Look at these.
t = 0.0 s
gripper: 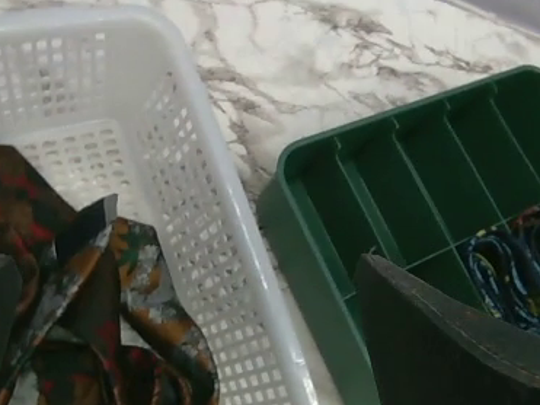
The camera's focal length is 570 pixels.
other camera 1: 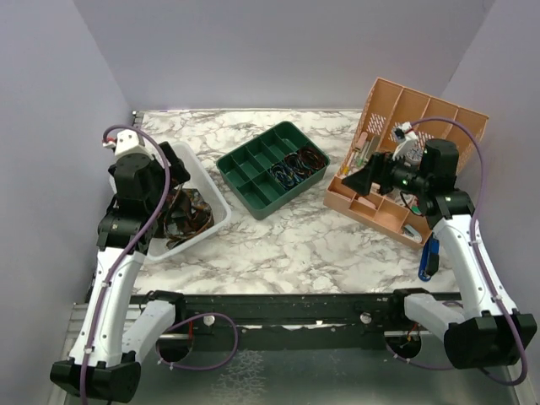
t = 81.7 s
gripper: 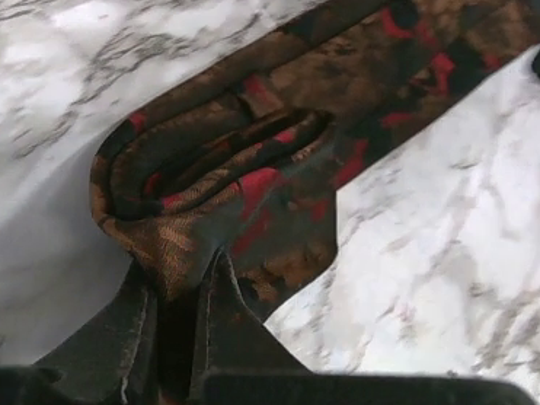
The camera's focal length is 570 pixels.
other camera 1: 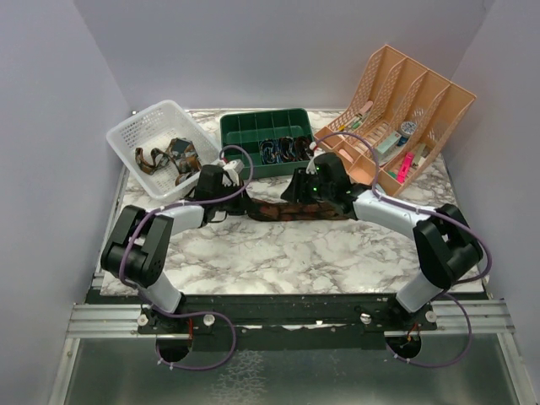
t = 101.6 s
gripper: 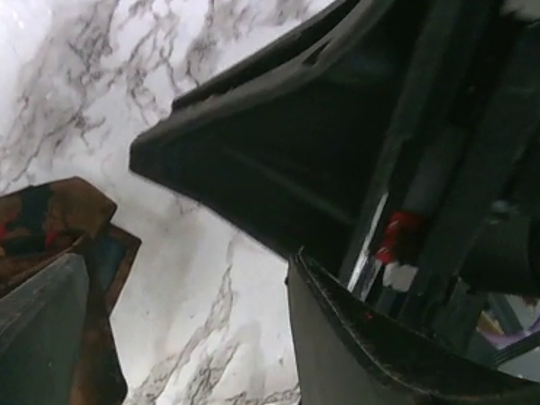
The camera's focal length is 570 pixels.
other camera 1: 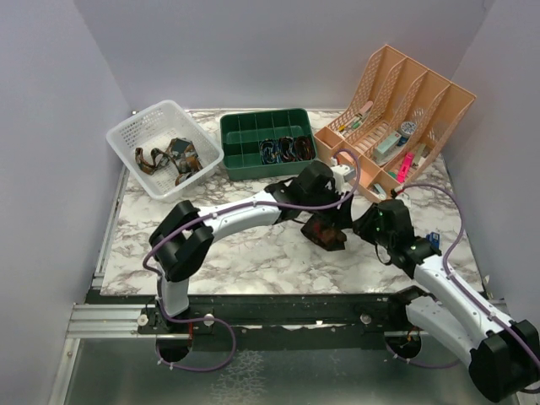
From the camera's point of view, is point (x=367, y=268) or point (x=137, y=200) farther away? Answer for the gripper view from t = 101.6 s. Point (x=137, y=200)
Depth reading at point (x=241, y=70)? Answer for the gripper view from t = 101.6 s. Approximately 18.4 centimeters
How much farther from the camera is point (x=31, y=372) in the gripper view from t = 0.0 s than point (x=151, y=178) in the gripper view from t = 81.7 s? 22.0 centimeters
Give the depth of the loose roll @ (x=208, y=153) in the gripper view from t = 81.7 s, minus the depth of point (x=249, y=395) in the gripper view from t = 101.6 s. -14.2 centimeters
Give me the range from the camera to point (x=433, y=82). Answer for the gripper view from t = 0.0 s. Approximately 61.8 centimeters
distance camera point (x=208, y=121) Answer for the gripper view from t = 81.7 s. Approximately 17.8 centimeters
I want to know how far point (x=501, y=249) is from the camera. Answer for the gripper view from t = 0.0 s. Approximately 48.5 centimeters
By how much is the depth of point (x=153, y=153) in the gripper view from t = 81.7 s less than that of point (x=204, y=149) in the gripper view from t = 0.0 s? 22.3 centimeters
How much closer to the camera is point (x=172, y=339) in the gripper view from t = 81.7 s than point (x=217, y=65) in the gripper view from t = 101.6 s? 17.8 centimeters
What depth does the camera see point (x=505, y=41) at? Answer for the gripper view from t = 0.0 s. Approximately 67.7 centimeters
